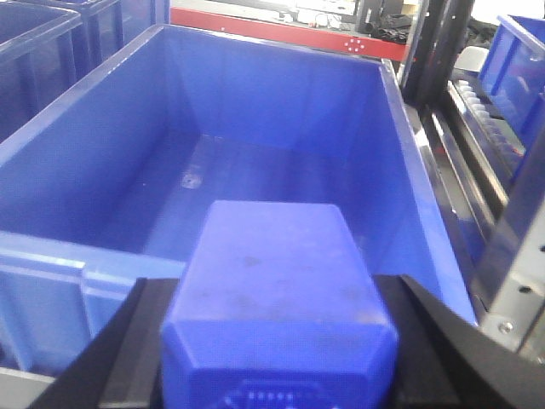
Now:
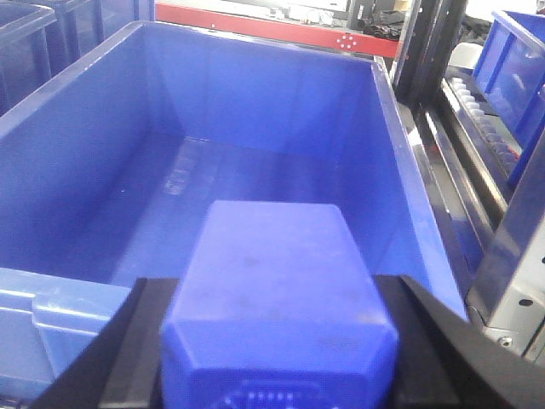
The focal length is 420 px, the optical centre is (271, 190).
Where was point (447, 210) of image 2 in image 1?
[453, 210]
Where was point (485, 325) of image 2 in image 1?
[487, 311]
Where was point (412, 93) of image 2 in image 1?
[419, 95]
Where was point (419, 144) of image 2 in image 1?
[426, 145]
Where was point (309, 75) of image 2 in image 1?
[320, 76]
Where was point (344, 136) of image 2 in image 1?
[353, 135]
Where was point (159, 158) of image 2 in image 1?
[176, 154]
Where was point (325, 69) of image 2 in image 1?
[336, 70]
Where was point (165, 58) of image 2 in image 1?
[183, 59]
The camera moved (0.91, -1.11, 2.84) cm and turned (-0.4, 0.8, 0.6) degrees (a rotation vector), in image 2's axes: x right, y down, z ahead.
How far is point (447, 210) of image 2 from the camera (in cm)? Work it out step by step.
In image 1: (453, 210)
Lens distortion: small
Corrected for the turn = (453, 210) rotated by (0.4, -0.8, -0.6) degrees = (446, 205)
Parallax in y = 205 − 210 = -5 px, too small to triangulate
Estimated depth ≈ 65.1 cm
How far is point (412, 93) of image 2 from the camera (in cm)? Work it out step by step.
In image 1: (419, 95)
Lens distortion: small
Corrected for the turn = (419, 95) rotated by (0.4, -0.8, -0.6) degrees = (412, 91)
Parallax in y = 91 − 93 = -2 px, too small to triangulate
Estimated depth ≈ 93.4 cm
